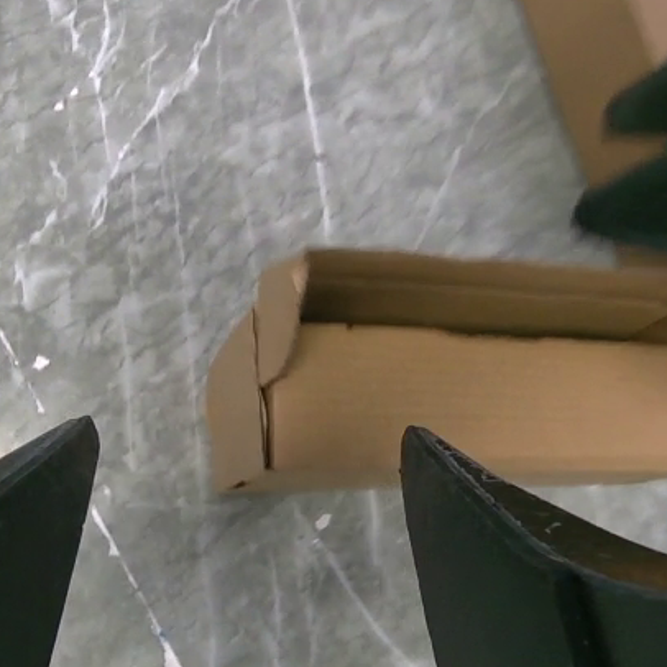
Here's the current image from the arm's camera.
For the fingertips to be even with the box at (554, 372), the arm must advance 62 mm.
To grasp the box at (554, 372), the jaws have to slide right.
